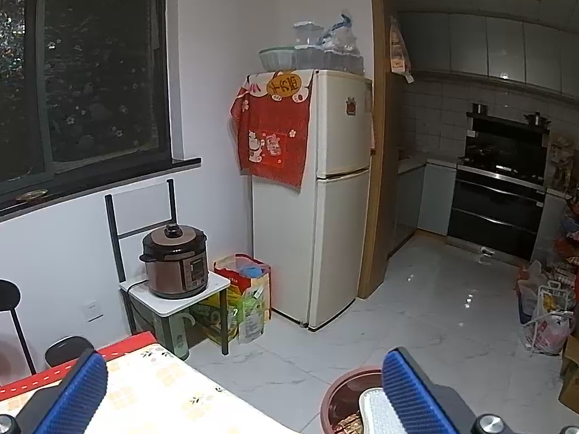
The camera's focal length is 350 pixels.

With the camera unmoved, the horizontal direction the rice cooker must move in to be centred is right.
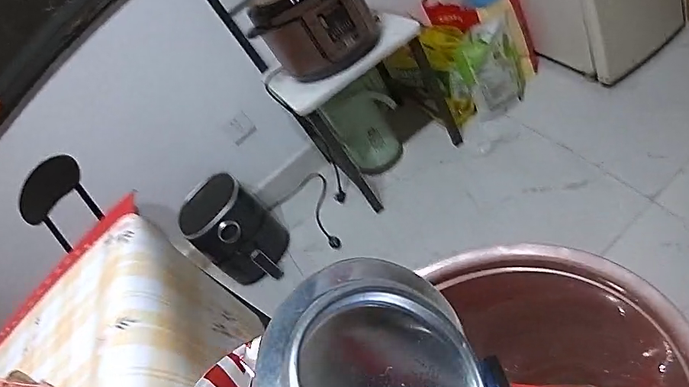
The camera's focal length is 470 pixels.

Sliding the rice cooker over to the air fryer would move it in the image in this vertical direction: down.
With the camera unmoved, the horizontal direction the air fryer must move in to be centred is right.
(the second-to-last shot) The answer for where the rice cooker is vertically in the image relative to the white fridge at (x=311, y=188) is down.
